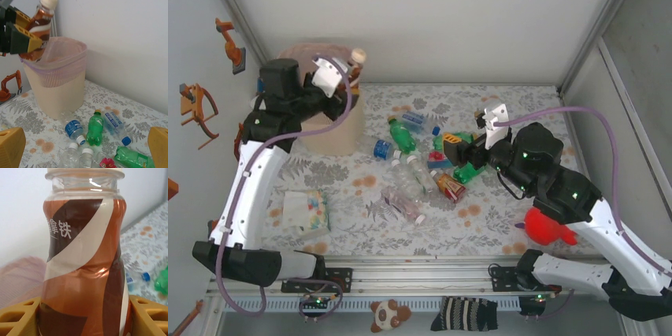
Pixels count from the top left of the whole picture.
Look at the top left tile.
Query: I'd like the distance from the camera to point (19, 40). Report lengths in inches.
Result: Approx. 11.0 in
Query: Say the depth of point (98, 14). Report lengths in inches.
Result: Approx. 27.4 in
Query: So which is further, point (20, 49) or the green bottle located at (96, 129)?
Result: The green bottle located at (96, 129)
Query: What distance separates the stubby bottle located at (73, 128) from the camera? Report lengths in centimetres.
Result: Approx. 52.5 cm
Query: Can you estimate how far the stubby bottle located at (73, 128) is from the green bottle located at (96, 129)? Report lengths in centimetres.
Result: Approx. 8.7 cm
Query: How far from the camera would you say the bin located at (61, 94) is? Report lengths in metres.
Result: Approx. 0.549 m
